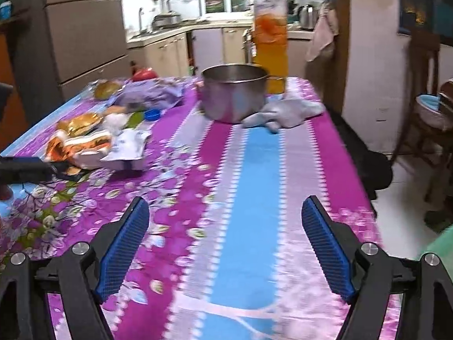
Prompt: Tell me the width of the metal pot seen at <233, 89> in the real world.
Response: 0.129 m

